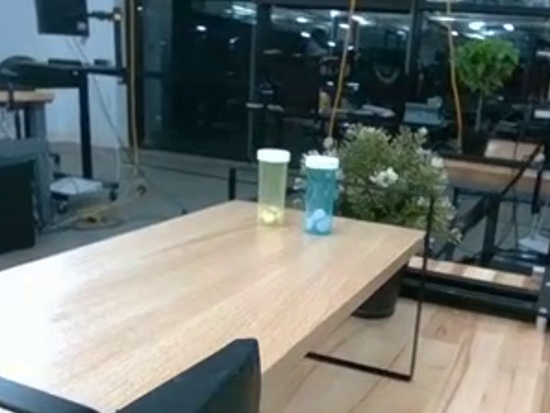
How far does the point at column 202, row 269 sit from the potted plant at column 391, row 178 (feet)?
1 foot
